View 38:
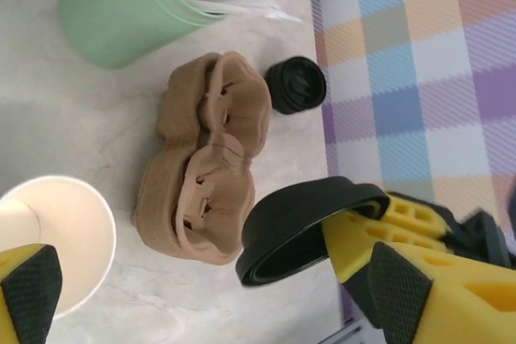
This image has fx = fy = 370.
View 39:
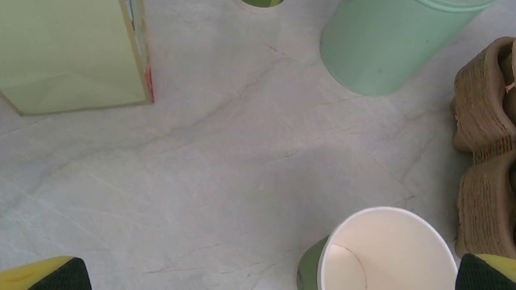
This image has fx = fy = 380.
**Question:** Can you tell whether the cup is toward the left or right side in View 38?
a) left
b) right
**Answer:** a

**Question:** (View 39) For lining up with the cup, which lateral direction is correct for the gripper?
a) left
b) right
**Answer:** b

